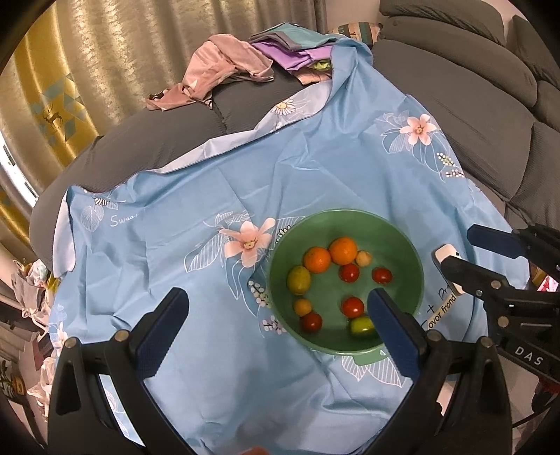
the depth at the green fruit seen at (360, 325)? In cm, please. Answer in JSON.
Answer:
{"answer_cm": 24.6}
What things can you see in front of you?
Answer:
Green bowl, fruit, blue floral sheet, grey sofa, folded clothes, curtains, black robot arm
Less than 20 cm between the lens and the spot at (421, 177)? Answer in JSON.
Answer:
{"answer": false}
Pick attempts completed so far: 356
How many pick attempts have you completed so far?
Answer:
356 pick attempts
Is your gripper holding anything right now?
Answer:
No, the gripper's black fingers are open and don't appear to be holding anything.
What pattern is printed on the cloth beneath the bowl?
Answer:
The blue cloth is printed with pale pink flowers and leaves.
